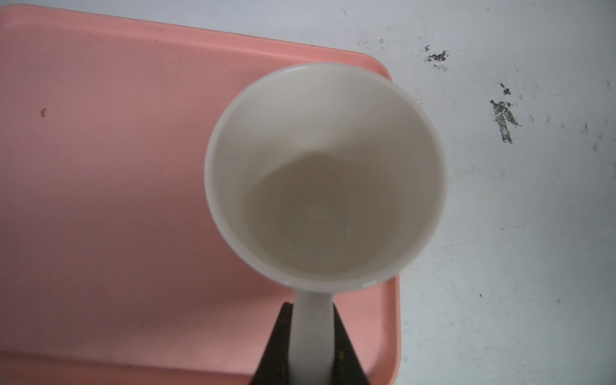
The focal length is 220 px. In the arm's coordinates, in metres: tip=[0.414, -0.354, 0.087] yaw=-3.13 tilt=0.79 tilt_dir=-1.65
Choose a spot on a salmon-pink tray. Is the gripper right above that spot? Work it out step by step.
Salmon-pink tray: at (131, 300)
Going straight down, the gripper lands at: (304, 313)
Gap right in the picture: about -0.115 m
Gap up in the picture: about -0.004 m
Picture right, in the arm's axes = (cos(yaw), sin(yaw)) = (cos(-3.13), sin(-3.13)) = (-1.000, -0.012)
Picture up, in the arm's axes = (-sin(yaw), cos(yaw)) = (0.012, -1.000)
Move = gap right * picture right + gap up * picture up = -0.115 * (-1.000, -0.012) + (-0.004) * (0.012, -1.000) = (0.115, 0.005) m
New position = tip + move = (0.414, -0.354) + (0.115, 0.005) = (0.529, -0.349) m
Length of the move = sqrt(0.115^2 + 0.005^2) = 0.115 m
Lined up (within 0.02 m)? 0.115 >= 0.02, so no
